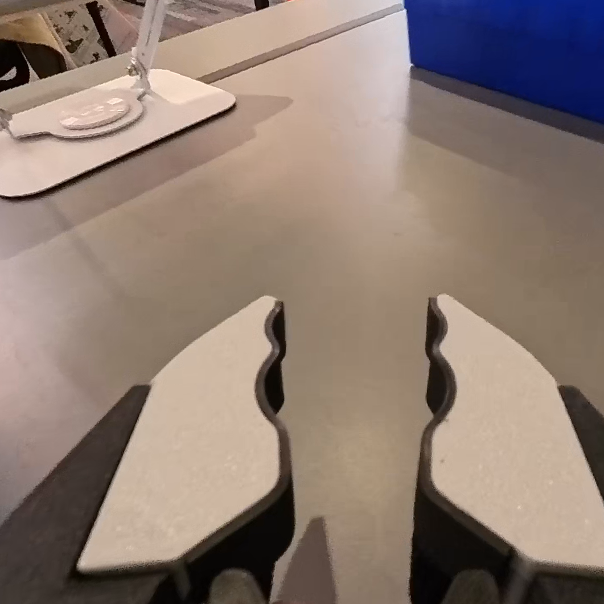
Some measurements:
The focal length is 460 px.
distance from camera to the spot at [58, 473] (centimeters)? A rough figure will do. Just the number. 8
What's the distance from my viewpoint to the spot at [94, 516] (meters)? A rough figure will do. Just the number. 0.07
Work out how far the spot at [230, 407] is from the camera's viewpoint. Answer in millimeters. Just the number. 88
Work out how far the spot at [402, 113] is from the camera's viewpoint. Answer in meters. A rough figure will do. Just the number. 0.42
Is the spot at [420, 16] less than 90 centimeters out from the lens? Yes.
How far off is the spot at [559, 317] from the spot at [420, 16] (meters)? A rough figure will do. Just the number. 0.36
